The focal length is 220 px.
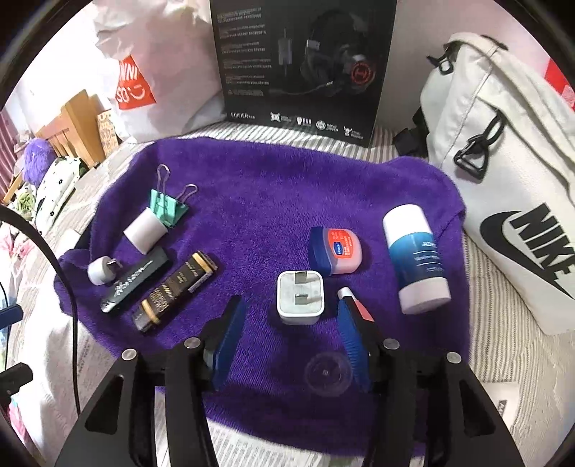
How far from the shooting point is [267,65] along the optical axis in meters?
0.198

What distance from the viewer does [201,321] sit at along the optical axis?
0.140 metres

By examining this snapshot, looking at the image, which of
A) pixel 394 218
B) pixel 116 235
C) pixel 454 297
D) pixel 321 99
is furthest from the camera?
pixel 321 99

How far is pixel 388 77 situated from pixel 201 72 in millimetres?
260

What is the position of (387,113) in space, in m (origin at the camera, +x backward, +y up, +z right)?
(-0.277, 0.203, 0.149)

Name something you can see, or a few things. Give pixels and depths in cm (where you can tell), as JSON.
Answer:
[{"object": "white-and-blue stick", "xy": [415, 258], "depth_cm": 12.7}, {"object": "thin red tube", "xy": [355, 303]}, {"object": "small white plug", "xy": [100, 271]}, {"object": "purple towel", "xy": [273, 186], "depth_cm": 20.3}, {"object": "white cylinder", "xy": [145, 230], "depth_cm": 15.4}, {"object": "brown-gold tube", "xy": [174, 291], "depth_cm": 14.0}]

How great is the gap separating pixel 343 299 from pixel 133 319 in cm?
14.9

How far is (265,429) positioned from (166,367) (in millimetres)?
79

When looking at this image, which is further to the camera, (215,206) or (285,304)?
(215,206)

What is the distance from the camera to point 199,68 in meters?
0.204

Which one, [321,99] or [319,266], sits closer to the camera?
[319,266]

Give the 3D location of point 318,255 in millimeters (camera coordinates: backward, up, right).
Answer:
(-147, -7, 18)

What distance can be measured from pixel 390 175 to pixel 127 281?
0.789ft

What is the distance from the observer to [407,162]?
182mm

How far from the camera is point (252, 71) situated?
0.688 ft

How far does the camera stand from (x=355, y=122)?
230mm

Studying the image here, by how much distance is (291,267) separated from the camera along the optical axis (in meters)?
0.162

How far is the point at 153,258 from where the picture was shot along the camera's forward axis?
0.154 metres
